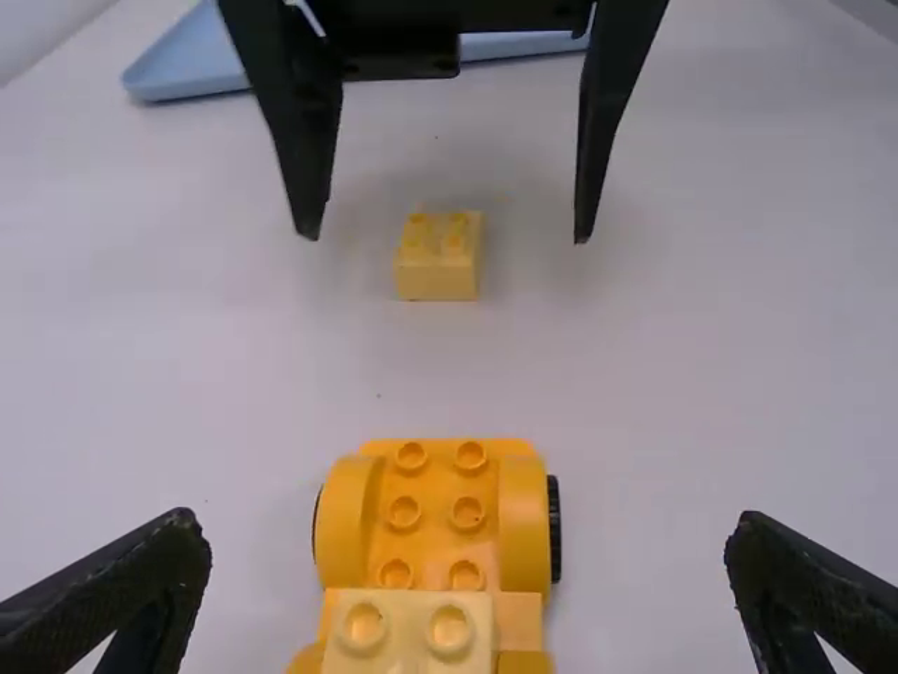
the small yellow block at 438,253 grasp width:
3.2 cm
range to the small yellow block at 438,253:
21.2 cm
